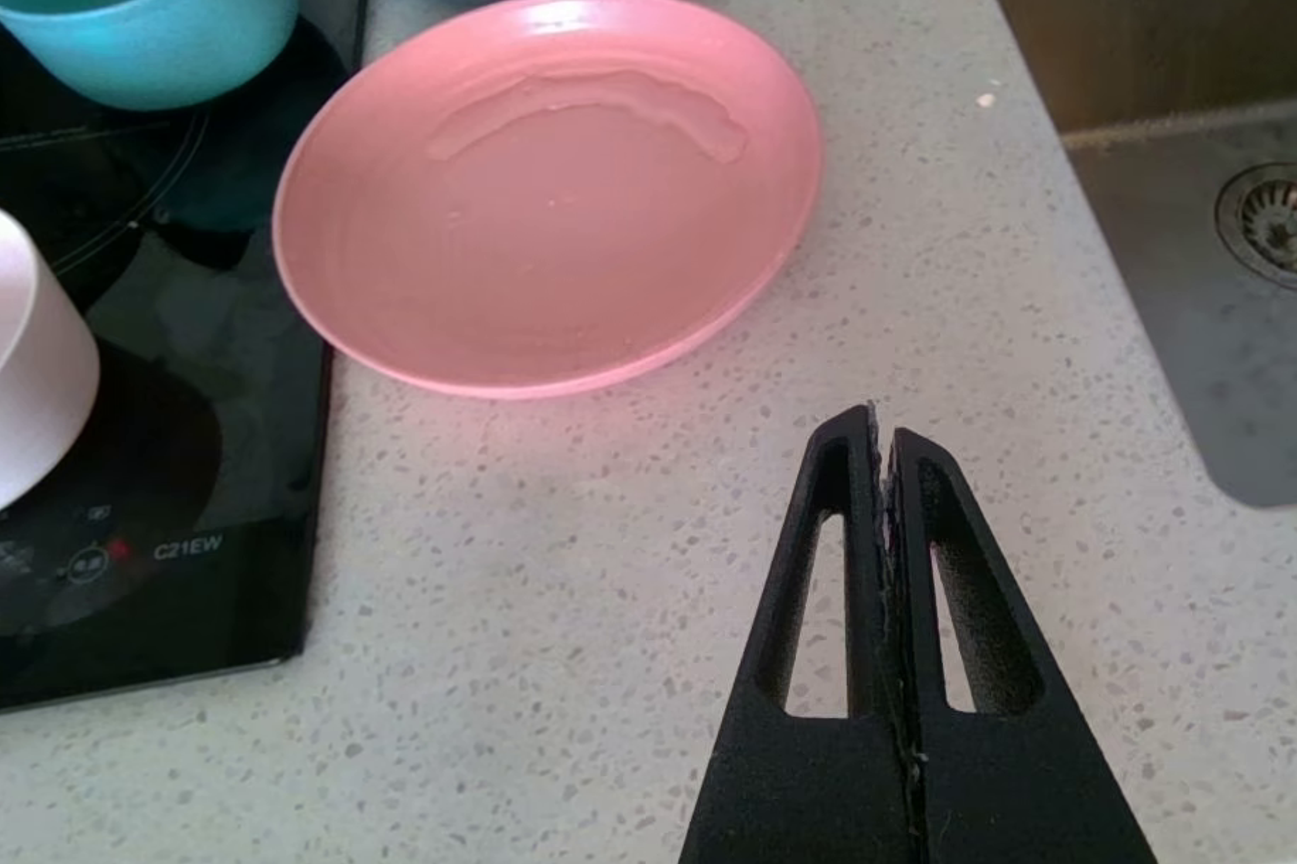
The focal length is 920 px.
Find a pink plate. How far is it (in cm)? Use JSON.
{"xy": [550, 187], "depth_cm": 37.2}
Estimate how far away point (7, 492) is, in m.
0.304
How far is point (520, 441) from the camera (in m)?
0.312
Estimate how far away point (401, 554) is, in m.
0.297
